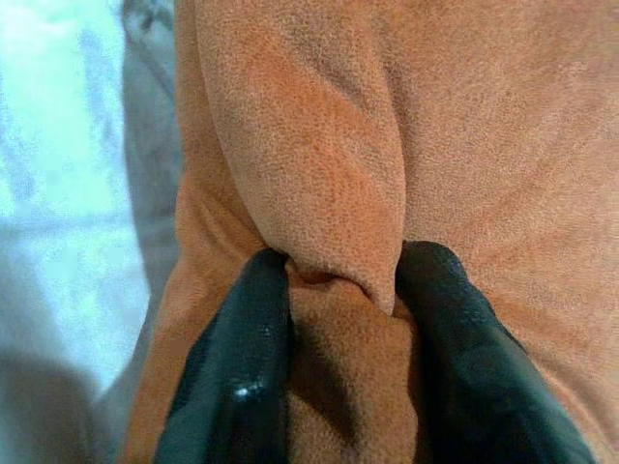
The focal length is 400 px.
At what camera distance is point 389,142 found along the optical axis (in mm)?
83

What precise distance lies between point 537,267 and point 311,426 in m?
0.082

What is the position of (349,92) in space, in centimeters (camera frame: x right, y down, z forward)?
(0.8, -2.9, 8.0)

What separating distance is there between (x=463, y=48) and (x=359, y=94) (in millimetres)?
29

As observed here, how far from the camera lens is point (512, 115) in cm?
9.7

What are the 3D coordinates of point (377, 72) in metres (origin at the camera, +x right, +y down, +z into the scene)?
(0.014, -0.034, 0.081)

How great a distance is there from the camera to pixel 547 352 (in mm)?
109

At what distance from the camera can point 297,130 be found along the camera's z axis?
0.245 feet

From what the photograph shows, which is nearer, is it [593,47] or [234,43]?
[234,43]

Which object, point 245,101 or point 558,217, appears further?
point 558,217

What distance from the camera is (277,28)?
0.252ft

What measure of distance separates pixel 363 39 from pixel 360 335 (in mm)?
59

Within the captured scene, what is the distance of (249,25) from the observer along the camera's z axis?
3.01 inches

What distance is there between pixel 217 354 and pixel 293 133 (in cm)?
4.2

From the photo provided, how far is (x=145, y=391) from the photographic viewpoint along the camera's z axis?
0.317 ft

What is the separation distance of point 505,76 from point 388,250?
55mm

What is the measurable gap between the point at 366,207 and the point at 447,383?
0.035 meters

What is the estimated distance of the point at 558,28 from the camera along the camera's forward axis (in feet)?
0.312

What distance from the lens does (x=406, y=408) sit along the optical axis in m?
0.060

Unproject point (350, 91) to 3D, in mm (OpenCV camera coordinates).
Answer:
(8, -29, 80)

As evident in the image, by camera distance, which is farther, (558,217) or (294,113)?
(558,217)
